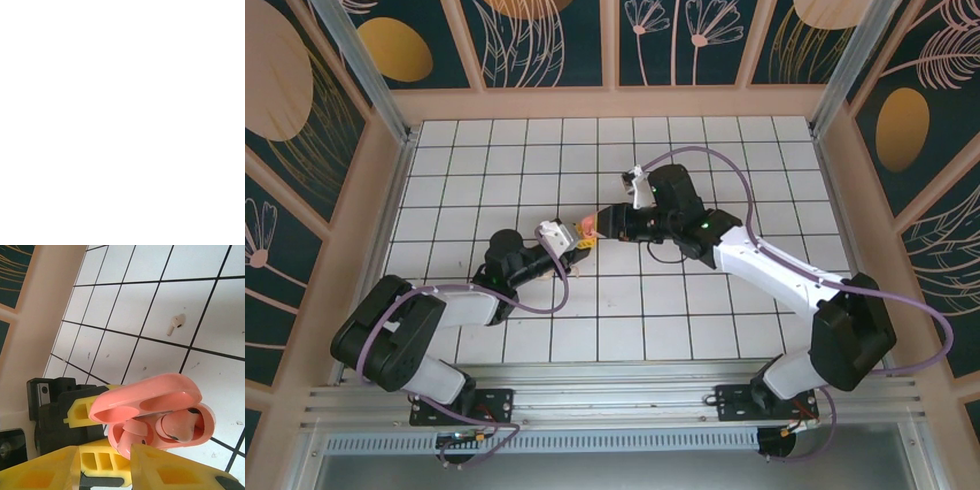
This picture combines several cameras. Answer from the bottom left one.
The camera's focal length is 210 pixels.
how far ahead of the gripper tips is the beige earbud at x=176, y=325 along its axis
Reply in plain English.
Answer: In the gripper's forward direction, the gap from the tips to the beige earbud at x=176, y=325 measures 0.248 m.
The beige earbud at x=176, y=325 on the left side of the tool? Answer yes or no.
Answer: No.
